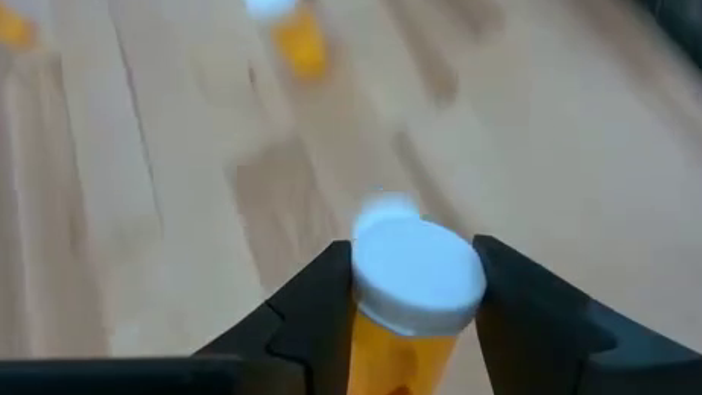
Prompt: Distance, the surface at (438, 286) to the white cap at (414, 271)?
Response: 0.2 in

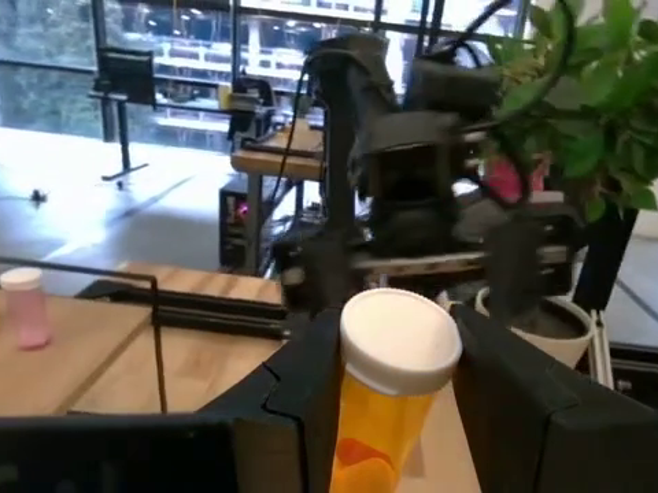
Prompt: Distance, the white cap at (398, 340) to the surface at (135, 392)?
a. 20.7 in
b. 54.8 in
c. 33.7 in
d. 89.1 in
Response: a

